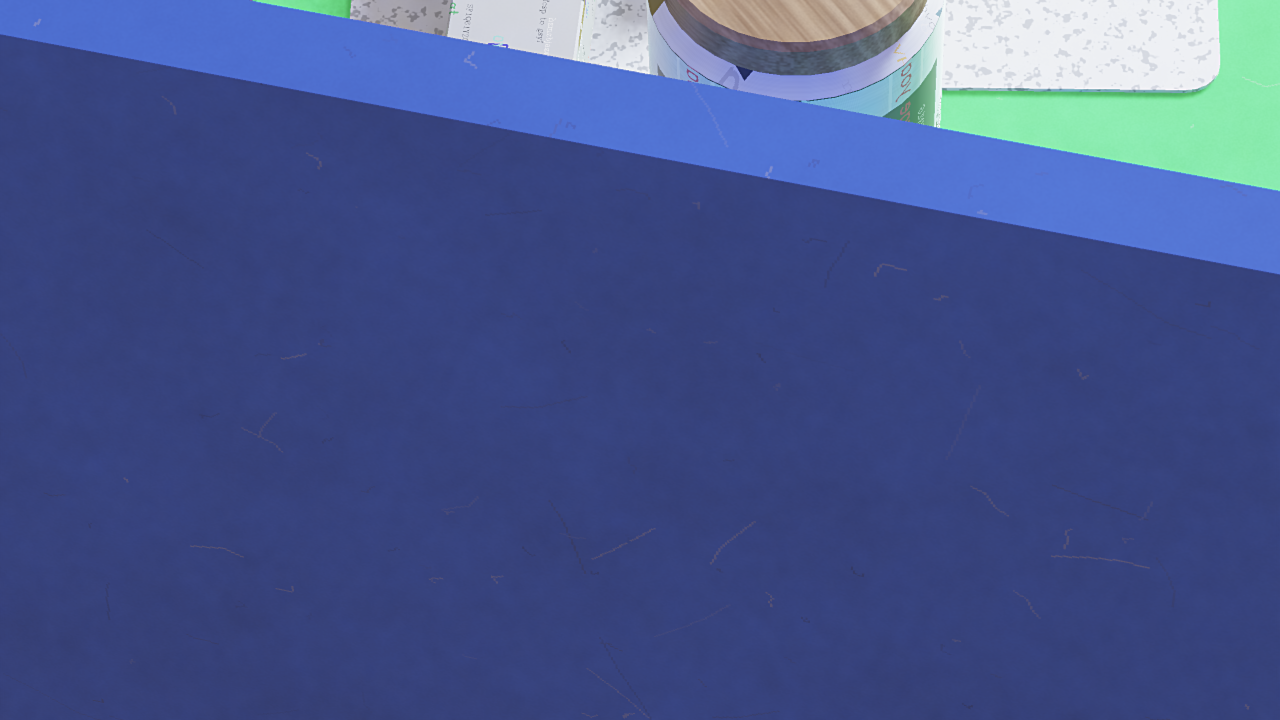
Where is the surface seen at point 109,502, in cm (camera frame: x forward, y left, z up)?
(111.9, 12.5, -3.4)

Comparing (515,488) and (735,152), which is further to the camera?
(515,488)

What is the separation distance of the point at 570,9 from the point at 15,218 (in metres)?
0.476

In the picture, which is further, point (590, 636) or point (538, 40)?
point (538, 40)

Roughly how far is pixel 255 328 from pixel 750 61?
1.097 feet

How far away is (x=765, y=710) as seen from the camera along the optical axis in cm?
112.3

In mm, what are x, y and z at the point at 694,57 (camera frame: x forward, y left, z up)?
(1356, -16, 87)

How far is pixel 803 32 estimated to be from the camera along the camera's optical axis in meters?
1.337

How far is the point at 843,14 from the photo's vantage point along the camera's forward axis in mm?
1340

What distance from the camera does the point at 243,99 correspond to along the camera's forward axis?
96.8cm

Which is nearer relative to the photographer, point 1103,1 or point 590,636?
point 590,636

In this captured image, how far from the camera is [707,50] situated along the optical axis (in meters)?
1.351

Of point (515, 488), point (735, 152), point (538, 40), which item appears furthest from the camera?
point (538, 40)

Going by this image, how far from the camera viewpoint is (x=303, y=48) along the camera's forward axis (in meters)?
0.966

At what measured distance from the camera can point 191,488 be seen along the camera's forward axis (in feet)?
3.623

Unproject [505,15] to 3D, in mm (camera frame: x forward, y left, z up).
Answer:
(1482, 42, 108)

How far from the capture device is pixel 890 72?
1353 mm

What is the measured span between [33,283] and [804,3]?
35.7 cm

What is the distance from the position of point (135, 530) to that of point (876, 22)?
0.313 meters

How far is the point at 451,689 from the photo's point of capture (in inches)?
45.41

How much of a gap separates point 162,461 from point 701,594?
0.129 m

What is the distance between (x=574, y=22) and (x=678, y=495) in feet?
1.471

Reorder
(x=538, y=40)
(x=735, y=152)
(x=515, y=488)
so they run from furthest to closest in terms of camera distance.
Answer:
(x=538, y=40) > (x=515, y=488) > (x=735, y=152)
